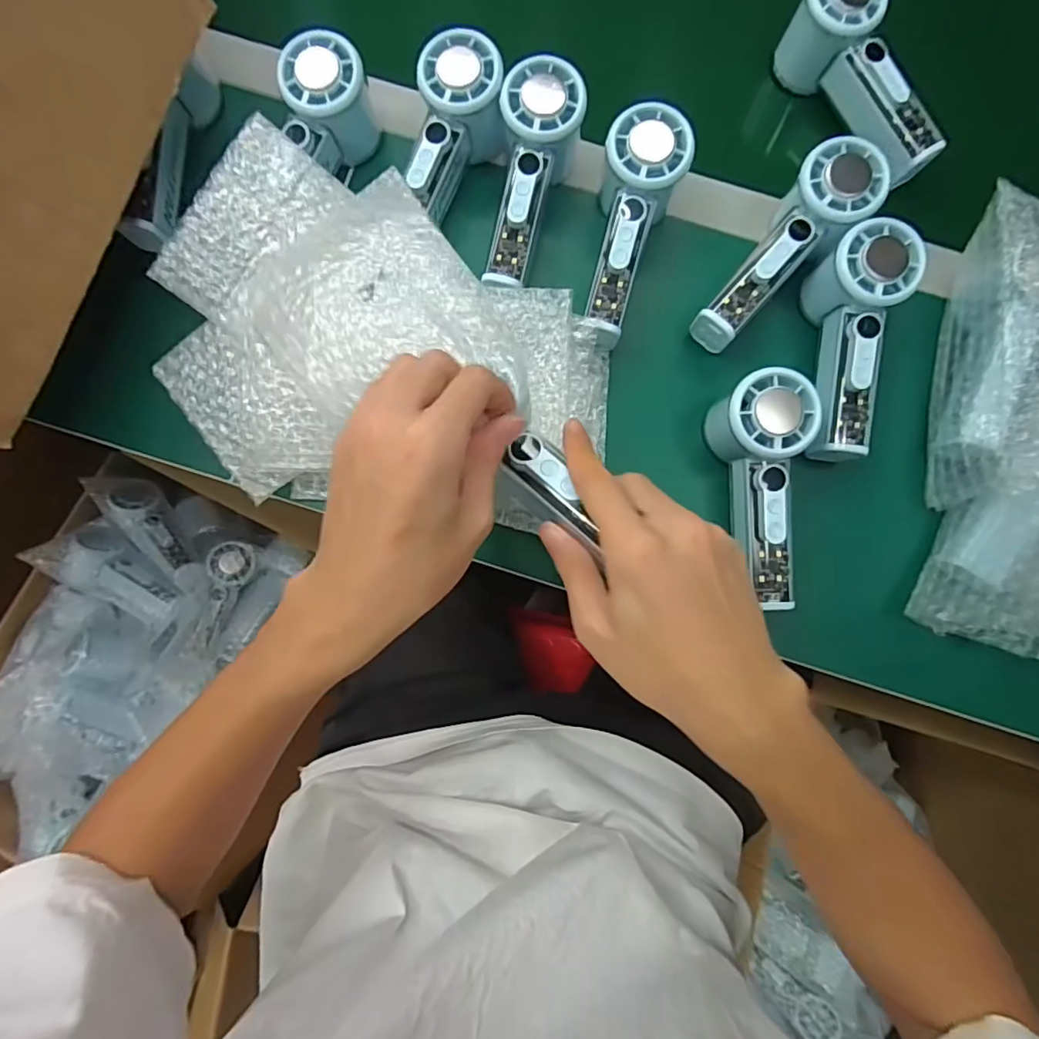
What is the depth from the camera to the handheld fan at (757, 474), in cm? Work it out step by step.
Edge pixels: (798, 372), (763, 610)
Physical size parallel to the image plane ≈ 16.4 cm
Apparent size = √((798 − 763)² + (610 − 372)²) = 241 px
Focal length ≈ 540 px
Depth = focal length × physical size / apparent size = 540 × 16.4 / 241 = 36.7 cm
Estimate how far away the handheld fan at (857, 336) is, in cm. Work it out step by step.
Edge pixels: (882, 217), (806, 458)
Physical size parallel to the image plane ≈ 17.3 cm
Apparent size = √((882 − 806)² + (458 − 217)²) = 253 px
Depth = focal length × physical size / apparent size = 540 × 17.3 / 253 = 36.9 cm
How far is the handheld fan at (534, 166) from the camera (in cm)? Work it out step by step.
Edge pixels: (544, 54), (521, 285)
Physical size parallel to the image plane ≈ 16.4 cm
Apparent size = √((544 − 521)² + (285 − 54)²) = 232 px
Depth = focal length × physical size / apparent size = 540 × 16.4 / 232 = 38.2 cm
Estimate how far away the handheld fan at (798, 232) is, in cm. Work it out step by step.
Edge pixels: (877, 147), (690, 336)
Physical size parallel to the image plane ≈ 18.8 cm
Apparent size = √((877 − 690)² + (336 − 147)²) = 266 px
Depth = focal length × physical size / apparent size = 540 × 18.8 / 266 = 38.2 cm
